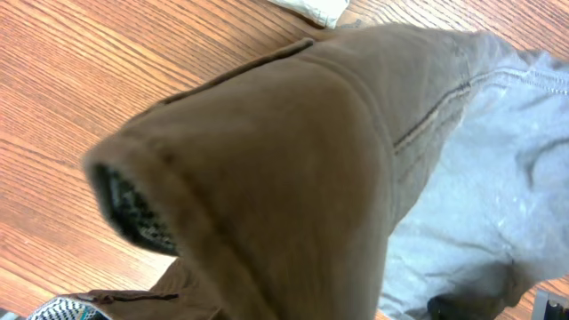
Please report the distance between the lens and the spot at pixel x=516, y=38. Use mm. About 268mm
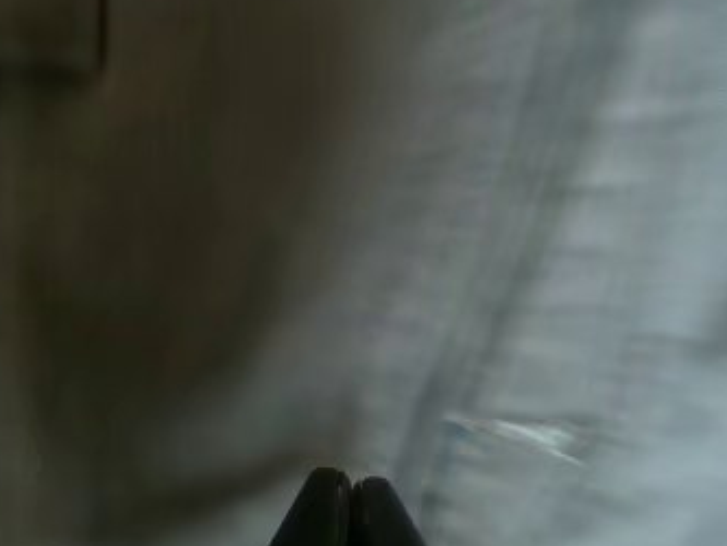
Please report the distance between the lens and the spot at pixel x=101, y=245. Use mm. About 116mm
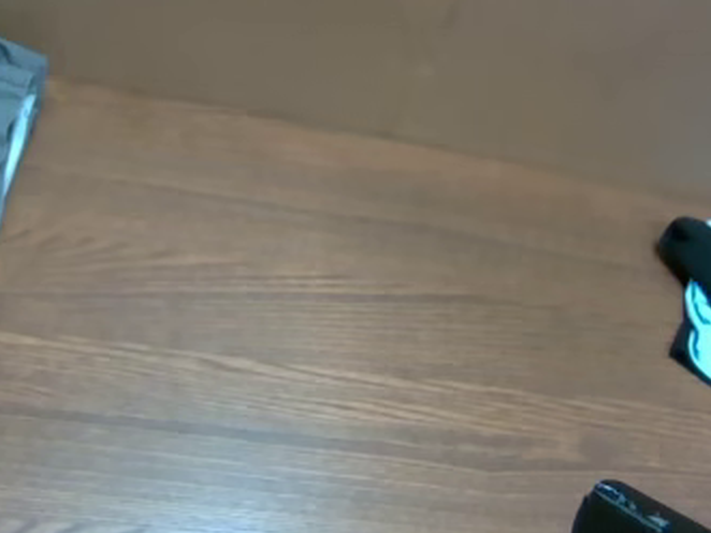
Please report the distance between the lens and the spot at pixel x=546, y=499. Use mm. About 673mm
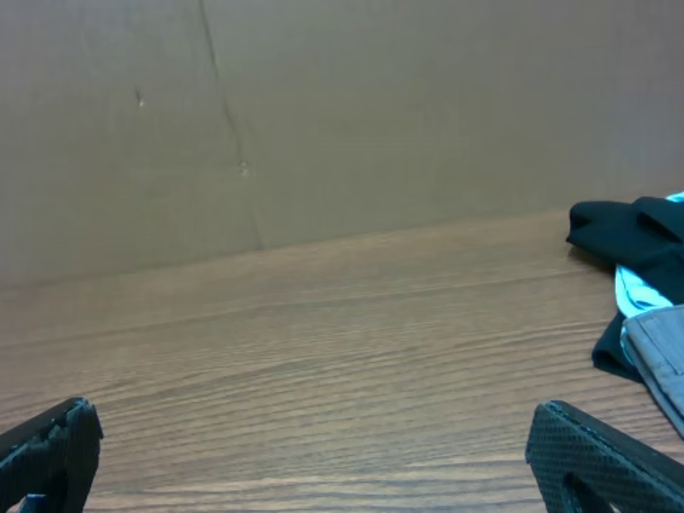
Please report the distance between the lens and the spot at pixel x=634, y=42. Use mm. About 544mm
